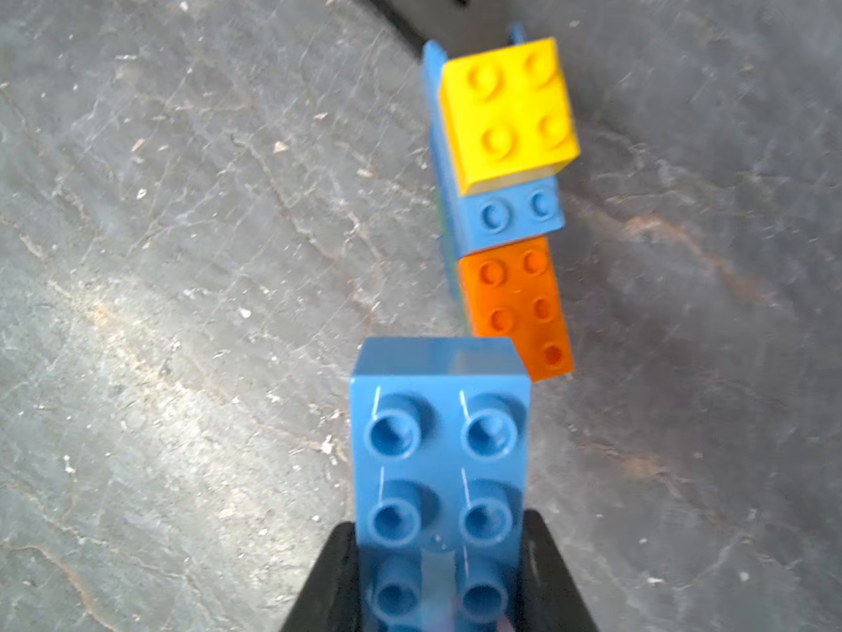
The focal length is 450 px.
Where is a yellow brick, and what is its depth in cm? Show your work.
Pixel: (505, 99)
Endpoints: (446, 129), (569, 104)
Size in the image = √((569 - 446)² + (129 - 104)²) = 126 px
Physical size ≈ 3.5 cm
Depth = focal length × physical size / size in the image = 450 × 3.5 / 126 = 12.5 cm
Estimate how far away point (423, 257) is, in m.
0.219
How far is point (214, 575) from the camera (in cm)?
21.1
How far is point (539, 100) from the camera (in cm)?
12.5
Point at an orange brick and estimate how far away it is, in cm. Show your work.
Pixel: (505, 276)
Endpoints: (470, 324), (560, 303)
Size in the image = √((560 - 470)² + (324 - 303)²) = 92 px
Physical size ≈ 3.3 cm
Depth = focal length × physical size / size in the image = 450 × 3.3 / 92 = 16.1 cm
